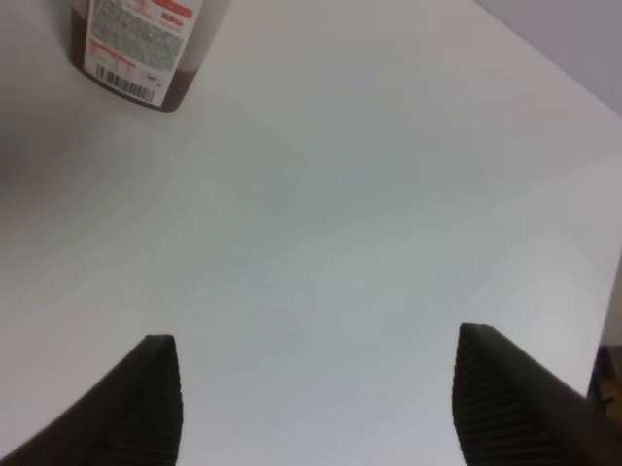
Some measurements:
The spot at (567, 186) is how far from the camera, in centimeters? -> 44.3
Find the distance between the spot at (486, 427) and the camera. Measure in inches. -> 4.1
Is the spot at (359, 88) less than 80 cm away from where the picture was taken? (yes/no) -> yes
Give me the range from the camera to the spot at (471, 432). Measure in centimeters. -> 11.1
